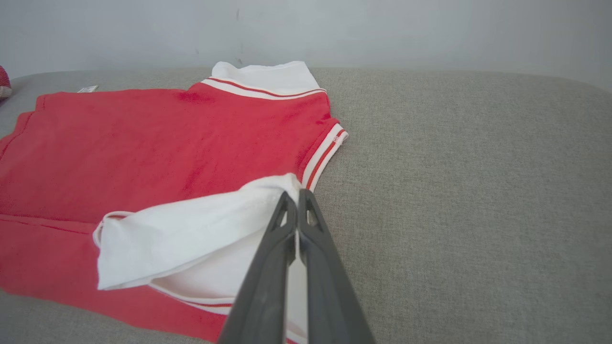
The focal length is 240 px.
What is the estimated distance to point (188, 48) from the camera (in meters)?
0.478

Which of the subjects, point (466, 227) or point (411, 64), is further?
point (411, 64)

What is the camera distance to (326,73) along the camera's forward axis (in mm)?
295

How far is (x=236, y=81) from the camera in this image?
27.8 centimetres

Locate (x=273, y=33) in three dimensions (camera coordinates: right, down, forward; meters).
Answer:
(-0.056, -0.249, 0.418)

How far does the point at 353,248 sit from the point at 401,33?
1.221ft

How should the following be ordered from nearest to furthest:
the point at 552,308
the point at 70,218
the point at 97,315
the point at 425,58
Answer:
1. the point at 552,308
2. the point at 97,315
3. the point at 70,218
4. the point at 425,58

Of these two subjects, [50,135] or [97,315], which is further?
[50,135]

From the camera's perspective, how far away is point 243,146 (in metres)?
0.224

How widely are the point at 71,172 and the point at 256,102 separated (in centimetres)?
20.2

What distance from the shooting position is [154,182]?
0.213 meters

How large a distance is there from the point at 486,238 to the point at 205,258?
18.4cm

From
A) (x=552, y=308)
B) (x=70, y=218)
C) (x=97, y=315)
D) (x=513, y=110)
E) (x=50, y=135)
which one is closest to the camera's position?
(x=552, y=308)

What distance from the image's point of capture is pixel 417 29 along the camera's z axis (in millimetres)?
367

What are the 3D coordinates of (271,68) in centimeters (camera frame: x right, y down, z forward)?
(-4.5, -14.0, 31.7)

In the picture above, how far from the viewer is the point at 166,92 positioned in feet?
0.928

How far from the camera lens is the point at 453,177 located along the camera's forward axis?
0.189 meters

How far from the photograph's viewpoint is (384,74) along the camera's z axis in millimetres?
283

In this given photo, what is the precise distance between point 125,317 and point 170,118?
189 millimetres

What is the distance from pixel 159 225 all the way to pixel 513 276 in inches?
8.69

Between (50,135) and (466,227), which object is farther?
(50,135)

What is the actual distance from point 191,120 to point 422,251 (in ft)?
0.816

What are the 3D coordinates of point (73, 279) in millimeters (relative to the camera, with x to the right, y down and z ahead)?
(-175, 82, 169)
